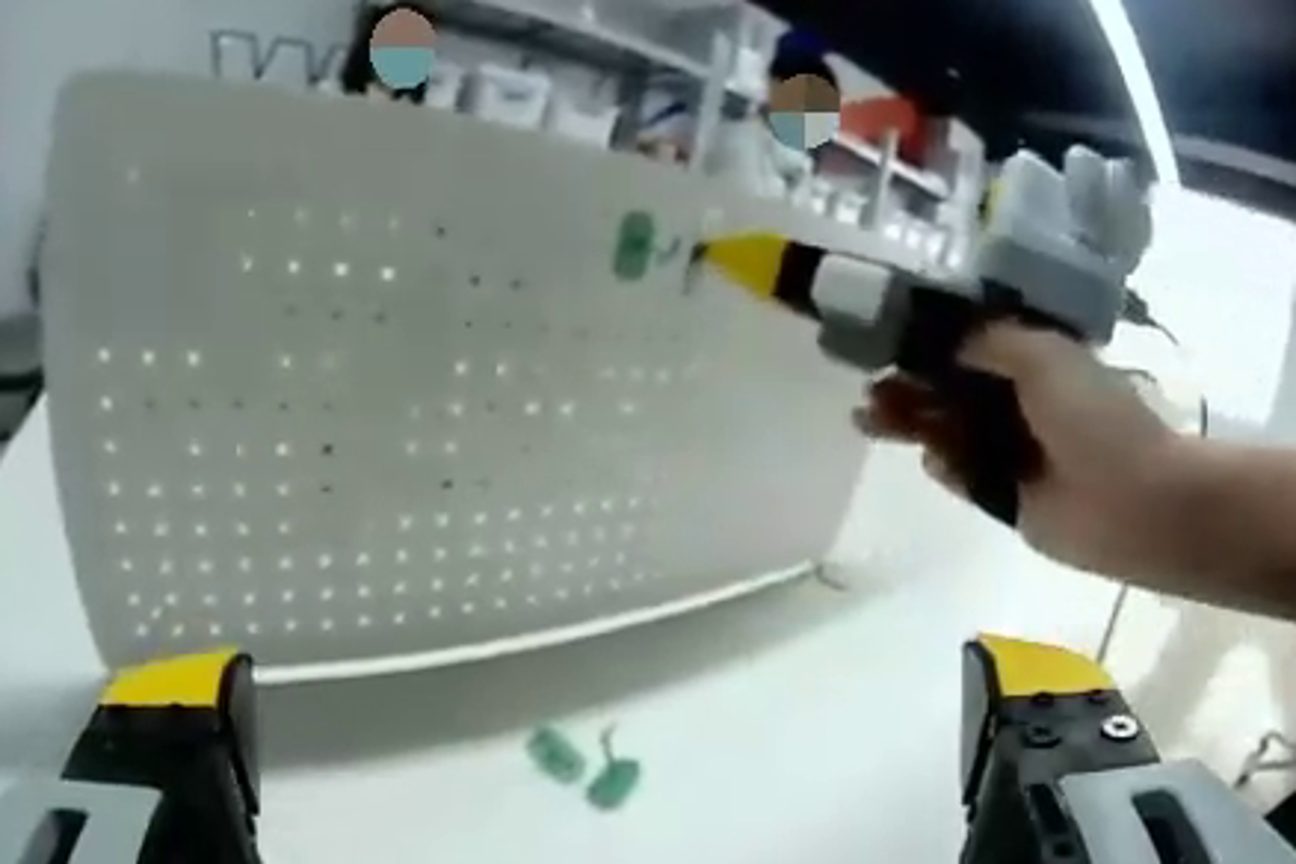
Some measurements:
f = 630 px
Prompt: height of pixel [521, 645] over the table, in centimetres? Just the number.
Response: 0.0

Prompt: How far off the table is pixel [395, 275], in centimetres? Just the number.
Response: 28.1

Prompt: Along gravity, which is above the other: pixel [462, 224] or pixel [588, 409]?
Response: pixel [462, 224]

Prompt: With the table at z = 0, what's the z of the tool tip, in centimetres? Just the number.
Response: 25.8

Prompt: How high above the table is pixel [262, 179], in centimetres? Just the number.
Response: 32.4

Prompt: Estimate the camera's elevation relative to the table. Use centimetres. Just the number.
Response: 33.7

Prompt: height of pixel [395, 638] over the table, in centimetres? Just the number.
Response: 3.0

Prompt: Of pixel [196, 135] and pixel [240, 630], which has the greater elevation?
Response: pixel [196, 135]

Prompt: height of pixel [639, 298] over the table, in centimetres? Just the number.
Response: 28.1

